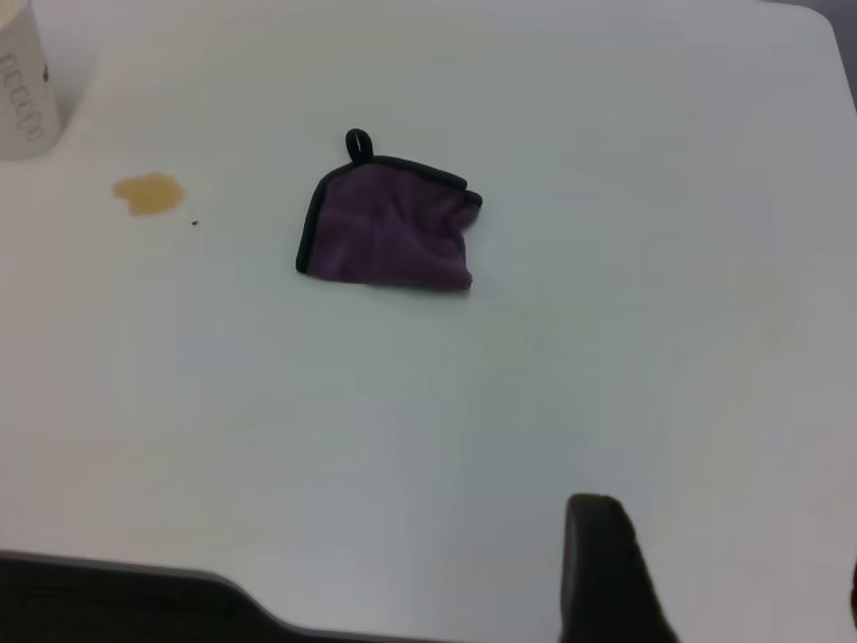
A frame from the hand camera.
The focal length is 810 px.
### If you faced the camera, which of your ears, left or right, would be nearer to the stain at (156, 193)?
(1) right (2) left
1

### From which side should air be blown at the stain to move it toward the photo's middle, left or right?
(1) right (2) left
2

### Moving sideways at a steady speed, the cup would exit the picture quickest by heading which way, right or left?
(1) left (2) right
1

### The cup sits toward which compass direction, west or east, if this photo was taken with the camera level and looking south?
(1) west (2) east
2

